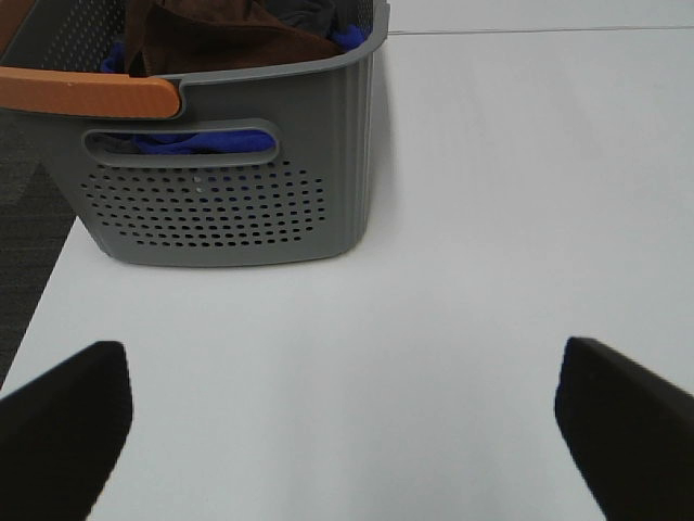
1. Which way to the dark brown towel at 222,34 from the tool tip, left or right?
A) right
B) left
B)
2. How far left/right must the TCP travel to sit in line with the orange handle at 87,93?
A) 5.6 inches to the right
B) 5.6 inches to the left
B)
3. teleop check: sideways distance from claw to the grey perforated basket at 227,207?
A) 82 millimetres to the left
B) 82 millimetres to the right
A)
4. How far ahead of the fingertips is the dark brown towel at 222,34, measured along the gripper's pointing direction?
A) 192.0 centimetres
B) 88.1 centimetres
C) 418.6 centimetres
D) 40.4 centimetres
D)
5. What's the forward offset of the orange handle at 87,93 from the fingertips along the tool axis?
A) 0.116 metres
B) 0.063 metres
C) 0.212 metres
C)
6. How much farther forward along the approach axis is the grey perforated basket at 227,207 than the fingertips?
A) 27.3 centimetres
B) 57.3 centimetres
A)
